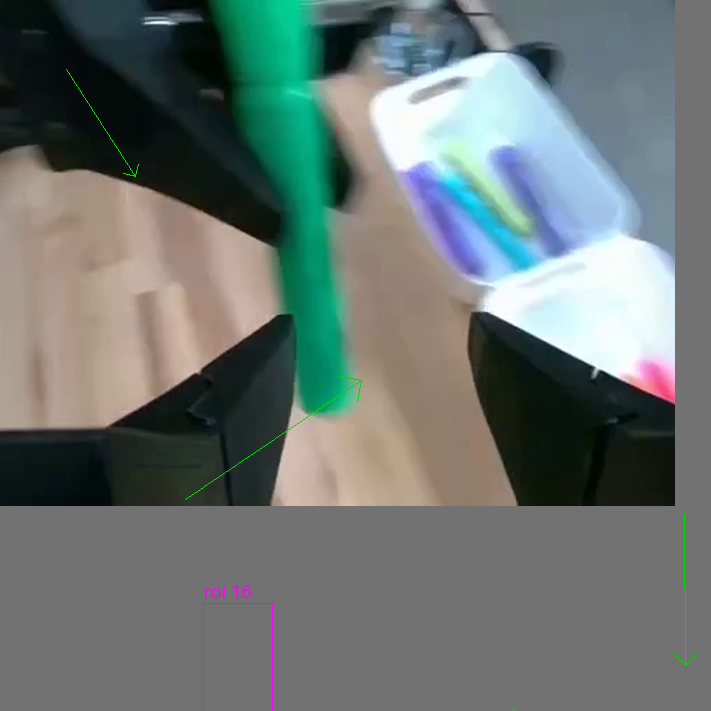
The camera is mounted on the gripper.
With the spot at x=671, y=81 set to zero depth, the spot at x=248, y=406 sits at -1.431 metres.
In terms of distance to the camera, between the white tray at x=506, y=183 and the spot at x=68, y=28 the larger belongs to the white tray at x=506, y=183.
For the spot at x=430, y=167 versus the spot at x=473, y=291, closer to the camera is the spot at x=473, y=291.
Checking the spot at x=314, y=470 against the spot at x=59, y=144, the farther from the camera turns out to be the spot at x=314, y=470.
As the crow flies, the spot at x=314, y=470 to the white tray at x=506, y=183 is 0.304 metres.
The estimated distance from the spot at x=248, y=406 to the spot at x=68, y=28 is 0.091 metres.
